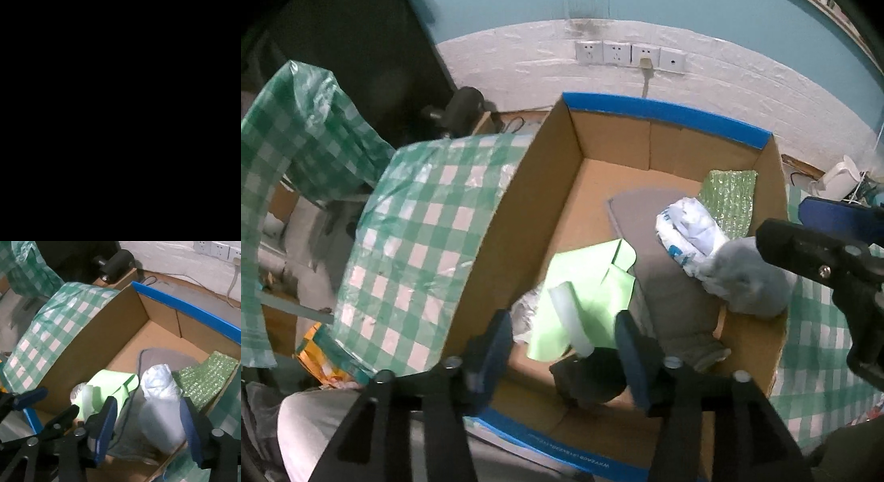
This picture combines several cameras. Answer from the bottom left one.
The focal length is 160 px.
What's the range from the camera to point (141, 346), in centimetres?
33.4 centimetres.
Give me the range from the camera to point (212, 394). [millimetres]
187 millimetres.
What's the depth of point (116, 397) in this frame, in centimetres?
26.9 centimetres.
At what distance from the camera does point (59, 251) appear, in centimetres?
62.9 centimetres.
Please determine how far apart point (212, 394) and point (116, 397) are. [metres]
0.152 metres.
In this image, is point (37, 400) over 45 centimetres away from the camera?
No.
